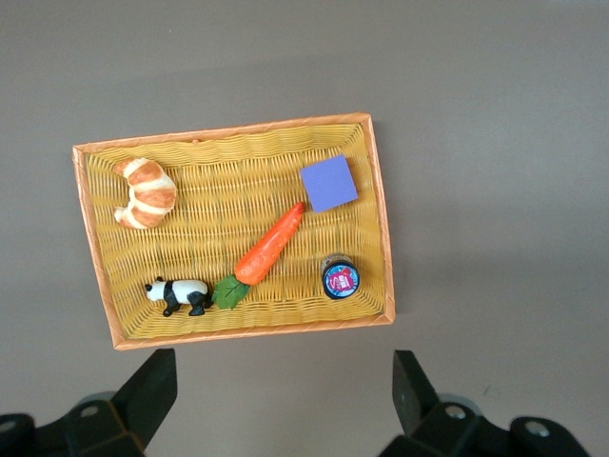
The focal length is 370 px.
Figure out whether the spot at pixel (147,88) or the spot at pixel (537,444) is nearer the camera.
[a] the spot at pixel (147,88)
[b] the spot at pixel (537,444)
[b] the spot at pixel (537,444)
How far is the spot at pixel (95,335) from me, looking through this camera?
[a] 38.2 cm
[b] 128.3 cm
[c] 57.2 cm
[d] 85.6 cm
[c] 57.2 cm
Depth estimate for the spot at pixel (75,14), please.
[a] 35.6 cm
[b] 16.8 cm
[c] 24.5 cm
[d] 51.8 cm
[d] 51.8 cm
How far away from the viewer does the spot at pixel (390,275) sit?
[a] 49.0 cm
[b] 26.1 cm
[a] 49.0 cm
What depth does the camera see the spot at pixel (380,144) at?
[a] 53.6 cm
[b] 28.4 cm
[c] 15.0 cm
[a] 53.6 cm
